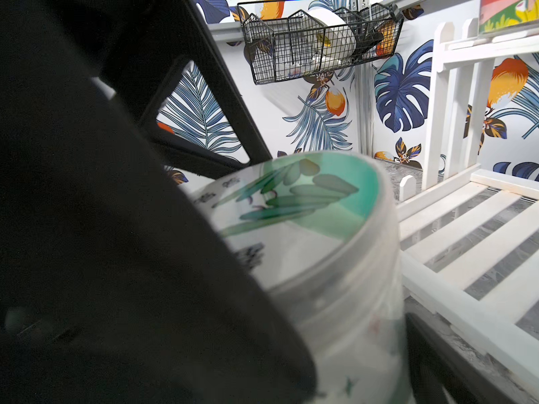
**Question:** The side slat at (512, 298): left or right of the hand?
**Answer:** right

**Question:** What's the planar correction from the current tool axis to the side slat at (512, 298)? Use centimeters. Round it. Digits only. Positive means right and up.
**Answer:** 15, -4

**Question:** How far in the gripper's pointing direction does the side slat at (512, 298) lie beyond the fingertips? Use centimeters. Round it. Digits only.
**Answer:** 5

